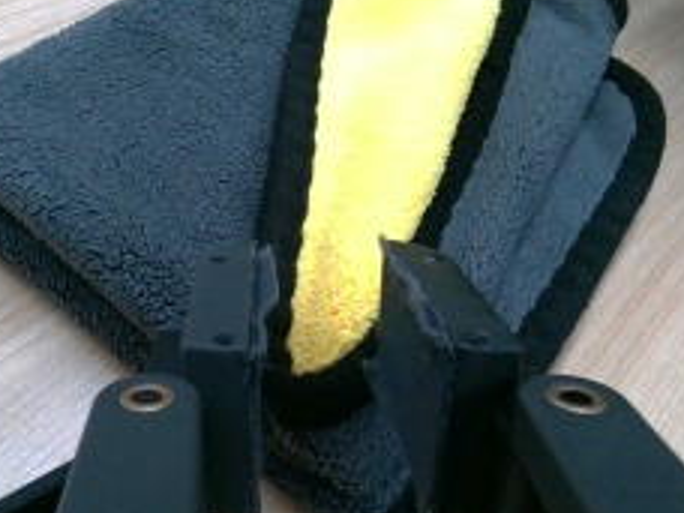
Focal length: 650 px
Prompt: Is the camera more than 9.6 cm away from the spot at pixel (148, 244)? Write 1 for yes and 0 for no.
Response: 1

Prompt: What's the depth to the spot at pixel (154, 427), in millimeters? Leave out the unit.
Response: 65

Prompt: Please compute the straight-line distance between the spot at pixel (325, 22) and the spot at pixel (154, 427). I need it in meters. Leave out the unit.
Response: 0.146

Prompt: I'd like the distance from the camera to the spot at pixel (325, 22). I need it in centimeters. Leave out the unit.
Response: 18.5

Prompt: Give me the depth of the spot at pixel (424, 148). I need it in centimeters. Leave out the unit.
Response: 15.9

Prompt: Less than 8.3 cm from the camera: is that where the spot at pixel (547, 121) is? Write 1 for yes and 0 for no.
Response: 0

